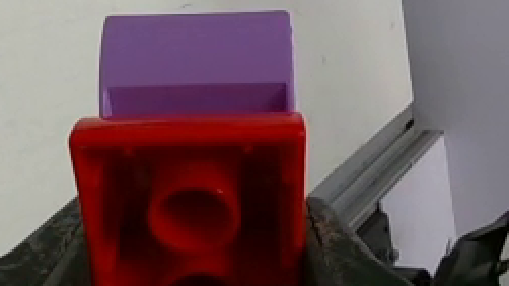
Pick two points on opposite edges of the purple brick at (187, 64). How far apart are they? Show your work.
Physical size ~ 3.1 cm
Edge pixels: (100, 68), (291, 61)
Size in pixels = sqrt((291 - 100)**2 + (68 - 61)**2) = 191 px
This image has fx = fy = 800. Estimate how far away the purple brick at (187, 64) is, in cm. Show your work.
Distance from the camera = focal length * physical size / size in pixels = 800 * 3.1 / 191 = 13.0 cm
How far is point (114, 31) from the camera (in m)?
0.133
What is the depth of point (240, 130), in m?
0.112
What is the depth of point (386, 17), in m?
0.711
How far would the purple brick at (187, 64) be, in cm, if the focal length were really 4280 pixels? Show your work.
Distance from the camera = focal length * physical size / size in pixels = 4280 * 3.1 / 191 = 69.5 cm
